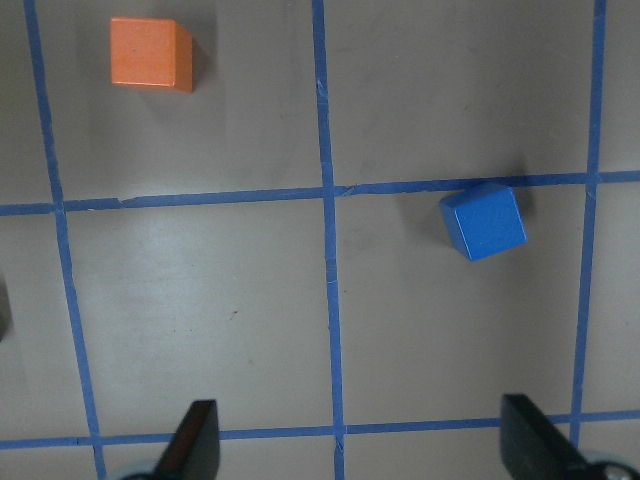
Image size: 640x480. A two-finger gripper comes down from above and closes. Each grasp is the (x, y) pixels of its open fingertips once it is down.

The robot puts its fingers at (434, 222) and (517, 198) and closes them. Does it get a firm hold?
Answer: Yes

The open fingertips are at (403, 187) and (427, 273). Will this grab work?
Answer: No

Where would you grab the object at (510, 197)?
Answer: [[438, 236], [519, 204]]

